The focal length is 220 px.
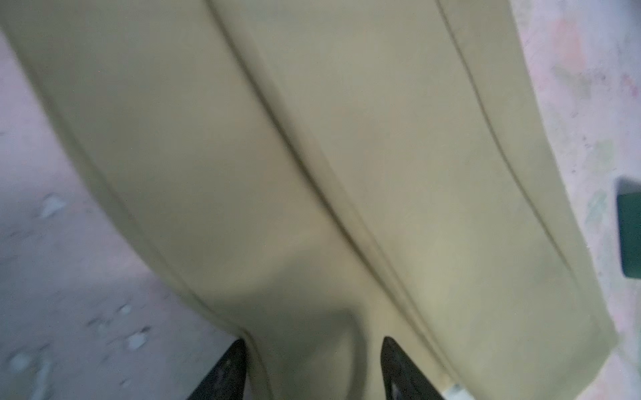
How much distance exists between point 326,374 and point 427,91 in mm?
142

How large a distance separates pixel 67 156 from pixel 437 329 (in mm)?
175

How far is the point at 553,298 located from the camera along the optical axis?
0.139 m

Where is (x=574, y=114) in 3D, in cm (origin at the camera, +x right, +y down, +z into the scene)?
(21.2, -7.8, 18.2)

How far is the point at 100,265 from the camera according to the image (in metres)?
0.085

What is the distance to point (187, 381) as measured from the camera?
9.0cm

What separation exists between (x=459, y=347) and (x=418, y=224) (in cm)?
6.4

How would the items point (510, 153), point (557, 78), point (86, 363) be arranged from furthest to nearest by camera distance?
point (557, 78), point (510, 153), point (86, 363)

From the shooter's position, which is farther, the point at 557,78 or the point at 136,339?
the point at 557,78

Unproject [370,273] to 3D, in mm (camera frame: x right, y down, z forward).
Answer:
(27, 25, 107)

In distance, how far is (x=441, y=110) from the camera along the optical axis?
0.124m

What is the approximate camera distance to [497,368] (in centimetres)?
12.4

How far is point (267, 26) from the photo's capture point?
3.80 inches

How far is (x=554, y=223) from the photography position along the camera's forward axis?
0.489 ft

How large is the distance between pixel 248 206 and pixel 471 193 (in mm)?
121

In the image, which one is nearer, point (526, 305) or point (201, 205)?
point (201, 205)

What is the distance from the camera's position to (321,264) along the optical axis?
101mm

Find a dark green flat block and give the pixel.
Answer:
[629,235]
